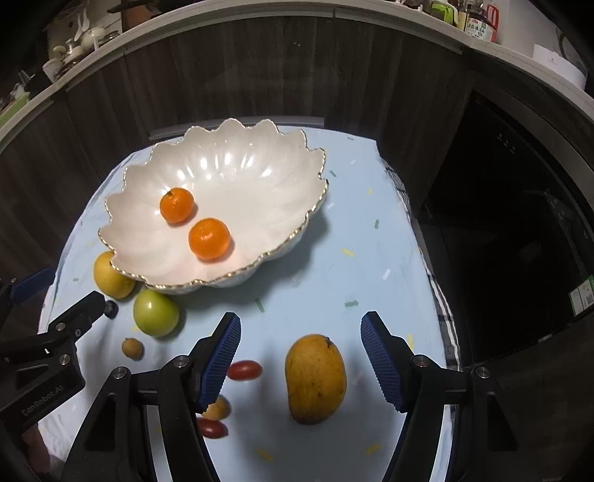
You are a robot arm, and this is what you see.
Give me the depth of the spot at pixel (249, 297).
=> 223 millimeters.
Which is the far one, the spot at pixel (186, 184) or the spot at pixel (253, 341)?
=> The spot at pixel (186, 184).
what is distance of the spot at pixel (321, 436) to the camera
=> 149 millimeters.
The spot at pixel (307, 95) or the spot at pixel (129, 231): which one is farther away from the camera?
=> The spot at pixel (307, 95).
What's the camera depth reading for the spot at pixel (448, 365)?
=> 181 millimeters.
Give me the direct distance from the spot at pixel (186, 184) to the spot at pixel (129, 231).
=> 118 millimeters.
